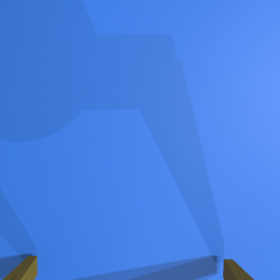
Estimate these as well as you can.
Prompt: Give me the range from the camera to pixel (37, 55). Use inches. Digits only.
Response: 4.3

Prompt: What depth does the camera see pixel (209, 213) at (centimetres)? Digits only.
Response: 11.9

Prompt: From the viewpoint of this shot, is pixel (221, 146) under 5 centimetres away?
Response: No

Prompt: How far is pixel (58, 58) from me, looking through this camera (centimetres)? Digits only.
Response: 10.9

